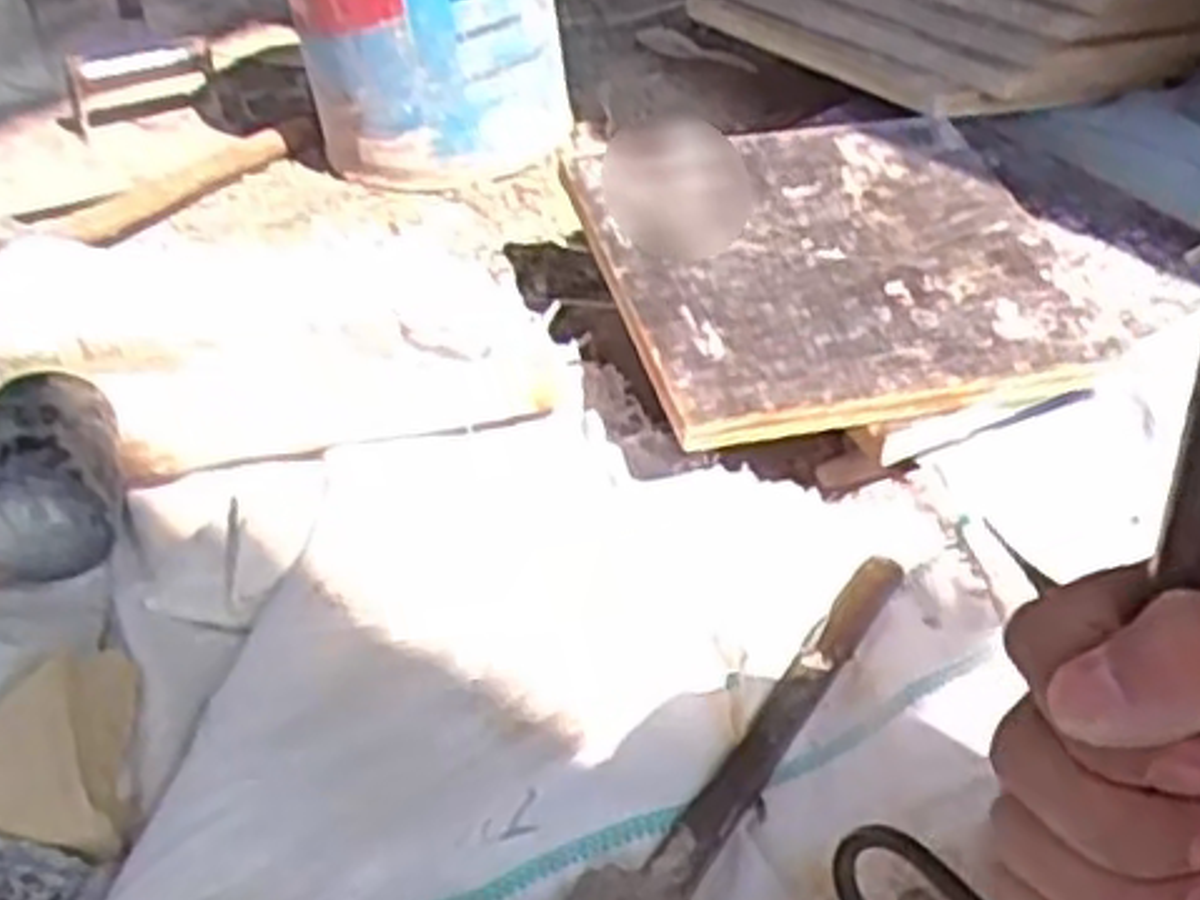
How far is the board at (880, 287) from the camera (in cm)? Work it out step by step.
Edges: (615, 307), (1199, 240)
True size ≈ 32.6 cm
Size in the image = √((1199 − 615)² + (307 − 240)²) = 588 px
Focal length ≈ 1440 px
Depth = focal length × true size ÷ size in the image = 1440 × 32.6 ÷ 588 = 79.8 cm
